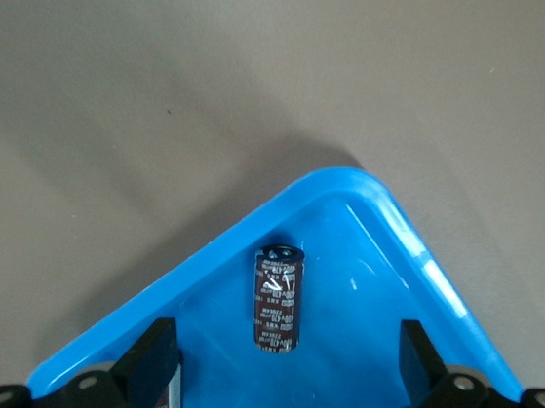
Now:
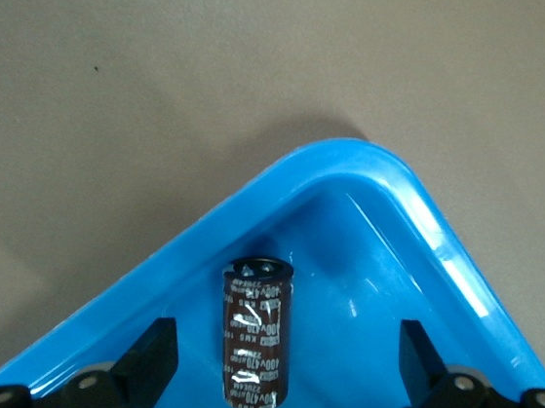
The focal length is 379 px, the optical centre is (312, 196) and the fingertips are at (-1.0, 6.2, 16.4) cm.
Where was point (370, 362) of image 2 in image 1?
[363, 324]
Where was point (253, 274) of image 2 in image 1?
[277, 256]
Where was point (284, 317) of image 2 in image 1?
[298, 287]
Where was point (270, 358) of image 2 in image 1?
[288, 315]
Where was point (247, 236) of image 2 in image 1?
[271, 232]
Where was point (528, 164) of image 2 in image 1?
[477, 180]
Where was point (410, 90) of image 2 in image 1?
[390, 127]
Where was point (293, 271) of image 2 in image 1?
[304, 255]
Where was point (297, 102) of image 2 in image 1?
[309, 135]
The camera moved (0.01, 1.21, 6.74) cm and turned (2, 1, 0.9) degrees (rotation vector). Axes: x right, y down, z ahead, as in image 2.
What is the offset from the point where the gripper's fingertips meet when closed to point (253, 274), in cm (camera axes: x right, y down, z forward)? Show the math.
Match in image 1: (277, 256)
Lens distortion: small
Without the rotation = (277, 256) rotated by (-2, -1, -0.9) degrees = (271, 270)
Disparity in x = 271 - 253 = 18 px
Pixels from centre = 271 - 312 = -41 px
Depth = (focal length * move right - pixels from centre * move ahead) / disparity = (379 * 0.01 - (-41) * 6.74) / 18 = (3.79 - (-276.34)) / 18 = 280.13 / 18 = 15.6 cm
Right of the camera = (x - centre x) * depth / focal length = (253 - 312) * 15.6 / 379 = -2.4 cm
Down from the camera = (y - centre y) * depth / focal length = (274 - 196) * 15.6 / 379 = 3.2 cm
From the fingertips = (right, down, depth) - fingertips = (-2.4, 3.2, 15.6) - (-1.0, 6.2, 16.4) = (-1.4, -3.0, -0.8) cm
Is that point where the fingertips would close? no
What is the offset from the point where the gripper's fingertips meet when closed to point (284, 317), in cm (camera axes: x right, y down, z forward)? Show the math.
Match in image 1: (298, 287)
Lens distortion: small, but the point shifts too little to triangulate reliably
Estimated depth ~ 15.5 cm
Right of the camera = (x - centre x) * depth / focal length = (284 - 312) * 15.5 / 379 = -1.1 cm
Down from the camera = (y - centre y) * depth / focal length = (317 - 196) * 15.5 / 379 = 4.9 cm
From the fingertips = (right, down, depth) - fingertips = (-1.1, 4.9, 15.5) - (-1.0, 6.2, 16.4) = (-0.1, -1.3, -0.9) cm
Is that point where the fingertips would close? maybe
